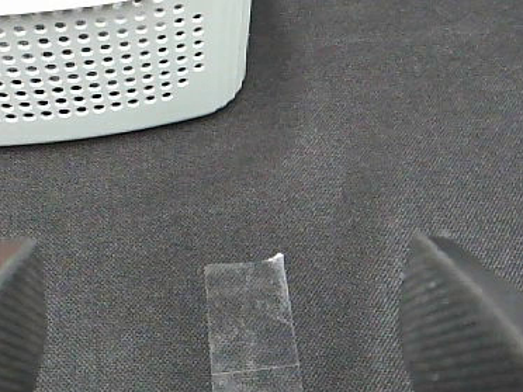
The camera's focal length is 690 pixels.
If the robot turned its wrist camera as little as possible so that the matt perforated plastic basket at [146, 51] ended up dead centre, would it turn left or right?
left
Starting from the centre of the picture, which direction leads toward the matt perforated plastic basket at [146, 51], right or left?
left
